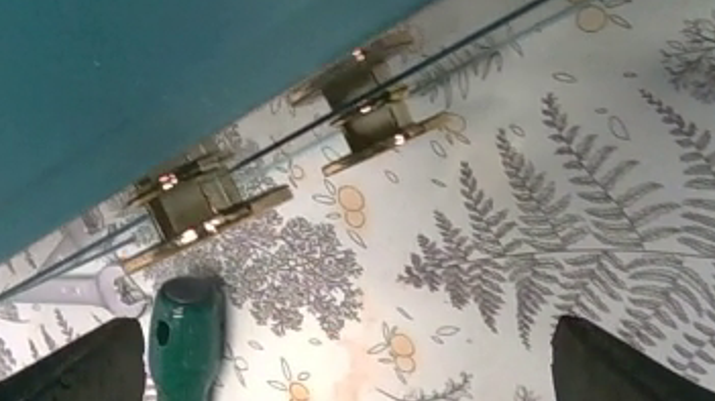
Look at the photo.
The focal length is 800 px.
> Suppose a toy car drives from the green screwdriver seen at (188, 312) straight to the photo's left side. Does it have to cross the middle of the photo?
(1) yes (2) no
2
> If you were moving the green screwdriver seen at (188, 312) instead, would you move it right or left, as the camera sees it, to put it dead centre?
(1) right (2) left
1
